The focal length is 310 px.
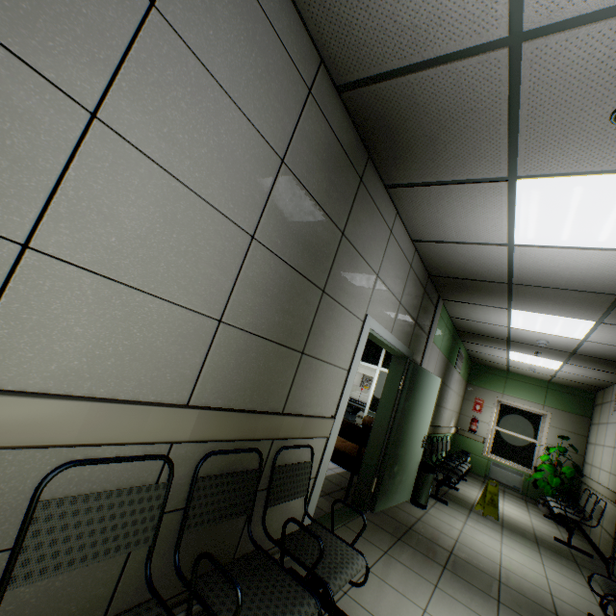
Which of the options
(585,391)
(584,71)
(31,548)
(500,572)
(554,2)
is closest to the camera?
(31,548)

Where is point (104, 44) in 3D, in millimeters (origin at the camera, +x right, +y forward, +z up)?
(-676, 1022, 874)

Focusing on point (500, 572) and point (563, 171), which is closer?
point (563, 171)

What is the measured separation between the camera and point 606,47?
1.36 m

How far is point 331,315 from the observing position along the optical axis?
2.48 meters

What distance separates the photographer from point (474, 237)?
3117 mm

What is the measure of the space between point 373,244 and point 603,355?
5.17 meters

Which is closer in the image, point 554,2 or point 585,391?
point 554,2

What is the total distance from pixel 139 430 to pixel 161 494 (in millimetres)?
349

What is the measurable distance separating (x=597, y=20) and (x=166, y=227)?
2.02 meters

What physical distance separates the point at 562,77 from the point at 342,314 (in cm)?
189

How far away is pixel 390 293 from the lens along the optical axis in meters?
3.40

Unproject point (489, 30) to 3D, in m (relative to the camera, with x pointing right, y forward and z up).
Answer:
(0.85, 1.44, 1.30)

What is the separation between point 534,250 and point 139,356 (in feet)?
11.4

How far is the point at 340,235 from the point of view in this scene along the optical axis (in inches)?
93.8

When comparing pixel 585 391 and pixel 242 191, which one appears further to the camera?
pixel 585 391

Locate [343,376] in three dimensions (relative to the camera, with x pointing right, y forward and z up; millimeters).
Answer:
(323, 2836, -634)

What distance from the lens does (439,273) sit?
167 inches

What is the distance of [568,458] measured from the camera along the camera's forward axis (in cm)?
789

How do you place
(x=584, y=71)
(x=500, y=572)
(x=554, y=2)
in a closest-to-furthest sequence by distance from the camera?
(x=554, y=2), (x=584, y=71), (x=500, y=572)

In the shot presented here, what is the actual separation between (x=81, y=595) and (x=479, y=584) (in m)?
3.71

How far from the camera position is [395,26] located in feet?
5.10

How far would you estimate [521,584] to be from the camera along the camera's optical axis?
349cm
